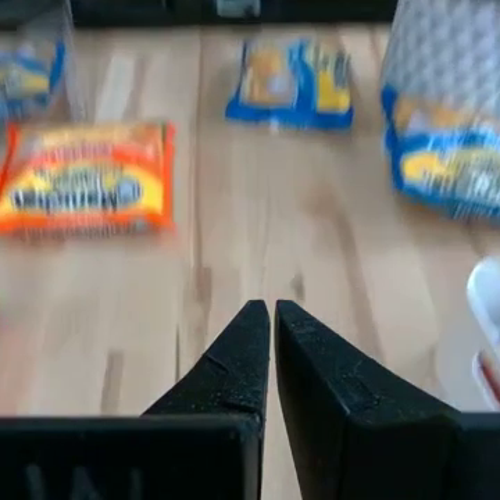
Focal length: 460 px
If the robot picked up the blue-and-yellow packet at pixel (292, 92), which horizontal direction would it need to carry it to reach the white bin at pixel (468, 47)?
right

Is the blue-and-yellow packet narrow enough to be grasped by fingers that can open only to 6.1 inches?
Yes.

